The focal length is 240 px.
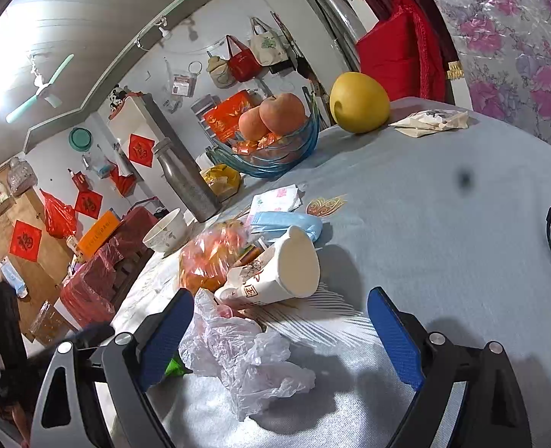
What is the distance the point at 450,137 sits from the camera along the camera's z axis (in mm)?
233

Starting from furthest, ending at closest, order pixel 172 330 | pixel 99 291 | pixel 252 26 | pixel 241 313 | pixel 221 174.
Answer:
1. pixel 252 26
2. pixel 99 291
3. pixel 221 174
4. pixel 241 313
5. pixel 172 330

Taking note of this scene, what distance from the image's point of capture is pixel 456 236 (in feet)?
0.432

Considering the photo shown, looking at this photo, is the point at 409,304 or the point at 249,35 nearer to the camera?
the point at 409,304

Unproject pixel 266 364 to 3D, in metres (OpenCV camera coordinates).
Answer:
(-0.005, 0.077, 0.112)

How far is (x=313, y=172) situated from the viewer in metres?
0.374

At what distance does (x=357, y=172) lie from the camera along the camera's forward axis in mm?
295

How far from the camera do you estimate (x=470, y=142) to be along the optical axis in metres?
0.197

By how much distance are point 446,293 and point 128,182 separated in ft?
10.034

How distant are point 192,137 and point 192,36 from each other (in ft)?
3.786

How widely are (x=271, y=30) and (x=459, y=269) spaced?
93.84 inches

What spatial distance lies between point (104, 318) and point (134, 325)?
1393 mm

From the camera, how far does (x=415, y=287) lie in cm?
12.7

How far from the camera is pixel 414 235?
159mm

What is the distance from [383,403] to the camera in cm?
8.1

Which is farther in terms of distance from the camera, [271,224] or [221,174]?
[221,174]

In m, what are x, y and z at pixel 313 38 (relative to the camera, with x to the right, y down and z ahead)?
(0.319, -1.628, 1.555)

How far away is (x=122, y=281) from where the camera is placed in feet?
4.393

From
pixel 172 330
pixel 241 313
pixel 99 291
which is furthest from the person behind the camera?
pixel 99 291

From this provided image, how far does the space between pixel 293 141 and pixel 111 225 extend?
5.111ft

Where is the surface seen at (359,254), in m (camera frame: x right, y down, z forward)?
(0.068, 0.025, 0.181)

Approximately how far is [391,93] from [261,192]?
62.7 cm

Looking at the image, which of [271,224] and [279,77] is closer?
[271,224]
